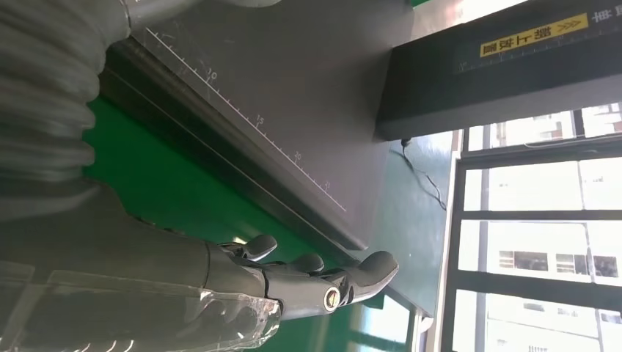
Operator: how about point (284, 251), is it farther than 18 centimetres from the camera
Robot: yes
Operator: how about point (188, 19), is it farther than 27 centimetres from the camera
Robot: no
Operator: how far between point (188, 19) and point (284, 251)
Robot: 25.7 centimetres
